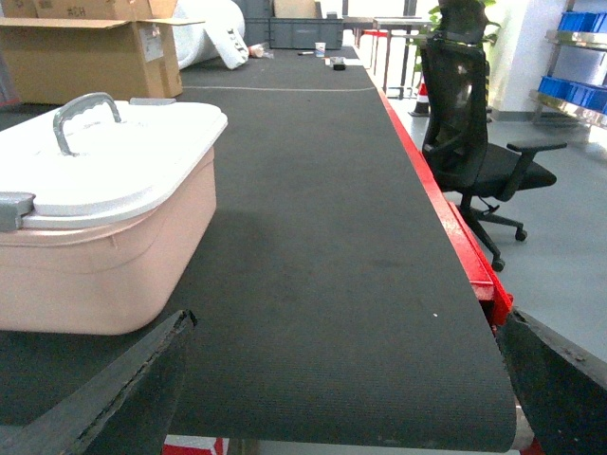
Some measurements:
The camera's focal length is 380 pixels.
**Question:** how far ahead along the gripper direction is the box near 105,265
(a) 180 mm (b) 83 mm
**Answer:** a

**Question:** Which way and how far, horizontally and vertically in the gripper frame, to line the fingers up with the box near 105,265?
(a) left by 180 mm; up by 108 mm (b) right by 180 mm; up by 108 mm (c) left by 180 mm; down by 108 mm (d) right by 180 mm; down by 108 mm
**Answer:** c

